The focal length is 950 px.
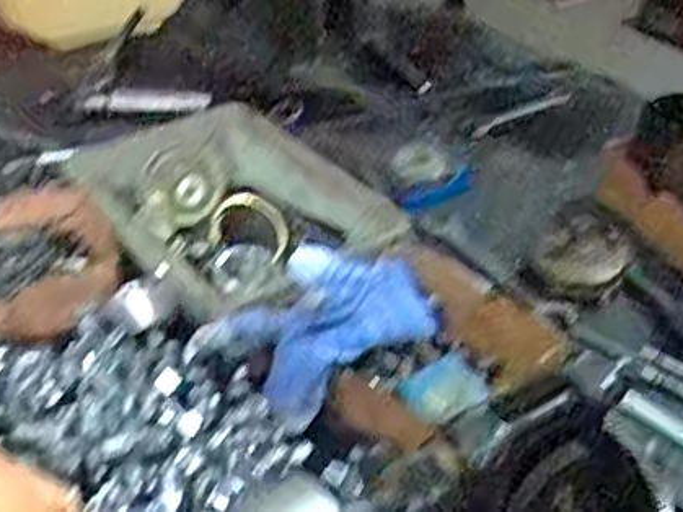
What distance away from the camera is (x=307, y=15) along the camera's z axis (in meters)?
1.056

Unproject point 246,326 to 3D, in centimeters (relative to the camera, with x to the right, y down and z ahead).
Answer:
(-6.2, 4.6, 62.1)

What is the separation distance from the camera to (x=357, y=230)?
76.5 cm

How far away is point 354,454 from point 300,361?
71 mm

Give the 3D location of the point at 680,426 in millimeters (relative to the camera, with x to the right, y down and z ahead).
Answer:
(230, 116, 639)

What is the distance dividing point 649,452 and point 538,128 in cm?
59.0

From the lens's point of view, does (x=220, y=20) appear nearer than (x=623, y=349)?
No

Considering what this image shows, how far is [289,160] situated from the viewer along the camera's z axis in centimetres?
82.7

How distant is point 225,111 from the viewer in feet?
2.822

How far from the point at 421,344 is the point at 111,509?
0.240 meters

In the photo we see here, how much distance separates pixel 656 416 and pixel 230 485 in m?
0.296

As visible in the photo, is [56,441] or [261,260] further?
[261,260]

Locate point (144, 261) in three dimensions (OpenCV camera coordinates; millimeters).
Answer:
(-157, 5, 759)

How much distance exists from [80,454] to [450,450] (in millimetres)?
250

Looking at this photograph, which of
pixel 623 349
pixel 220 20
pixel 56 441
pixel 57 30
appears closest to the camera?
pixel 56 441

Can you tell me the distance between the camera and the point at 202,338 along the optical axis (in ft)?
2.062

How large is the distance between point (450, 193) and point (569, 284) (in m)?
0.157

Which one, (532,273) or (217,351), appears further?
(532,273)

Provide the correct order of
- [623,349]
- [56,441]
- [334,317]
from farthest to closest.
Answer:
[623,349], [334,317], [56,441]

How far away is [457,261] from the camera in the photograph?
755 millimetres

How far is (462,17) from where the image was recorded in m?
1.022

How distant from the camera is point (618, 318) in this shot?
2.398ft

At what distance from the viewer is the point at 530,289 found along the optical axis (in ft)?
2.453
